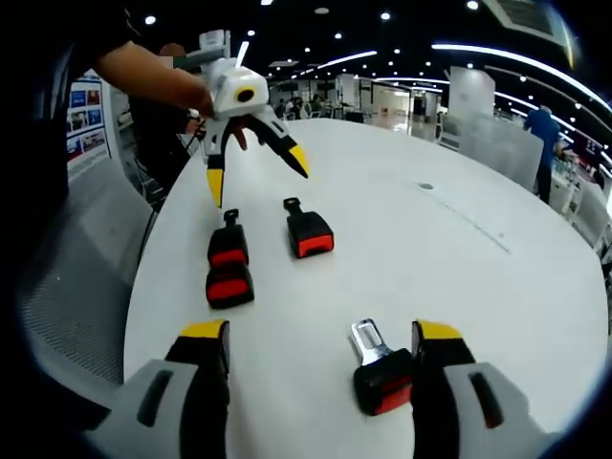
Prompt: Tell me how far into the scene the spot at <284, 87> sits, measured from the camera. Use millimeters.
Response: Roughly 5225 millimeters from the viewpoint.

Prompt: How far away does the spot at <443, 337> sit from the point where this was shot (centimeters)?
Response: Around 7 centimeters.

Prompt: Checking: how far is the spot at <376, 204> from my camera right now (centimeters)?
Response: Estimated at 35 centimeters.

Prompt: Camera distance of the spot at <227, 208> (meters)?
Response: It's about 0.36 meters away.

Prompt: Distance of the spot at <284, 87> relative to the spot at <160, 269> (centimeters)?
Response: Looks like 699 centimeters.

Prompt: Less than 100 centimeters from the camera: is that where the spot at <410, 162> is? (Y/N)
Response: Y

